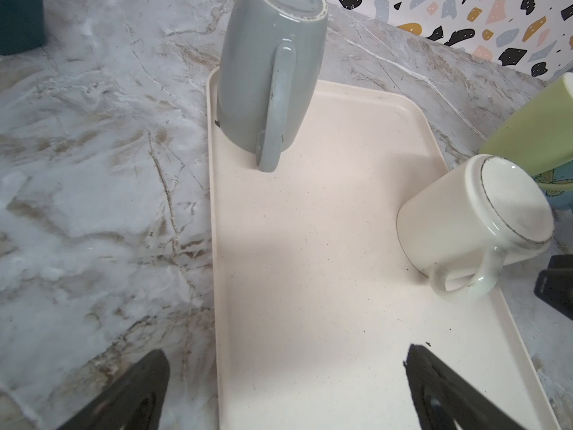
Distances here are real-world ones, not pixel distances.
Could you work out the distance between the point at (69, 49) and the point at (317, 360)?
Best guess: 31.4 cm.

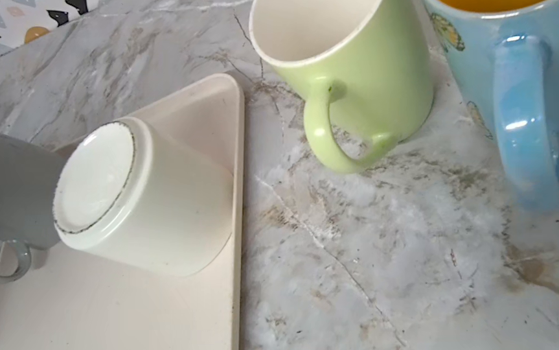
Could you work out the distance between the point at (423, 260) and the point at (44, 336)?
Best guess: 32.6 cm.

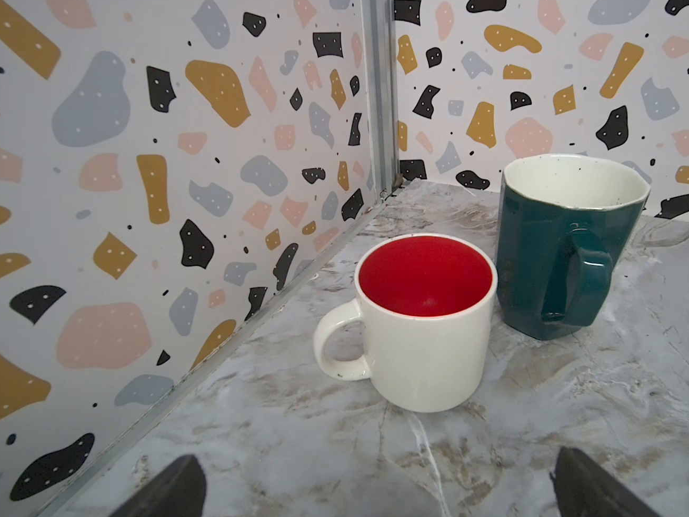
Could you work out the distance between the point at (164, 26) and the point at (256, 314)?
Best guess: 25.1 cm.

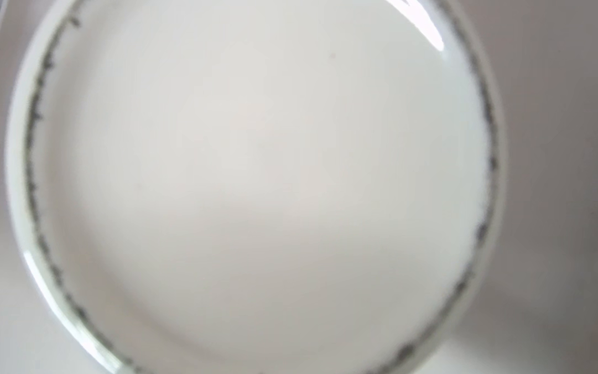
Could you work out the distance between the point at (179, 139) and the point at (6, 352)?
Best guess: 20.0 cm.

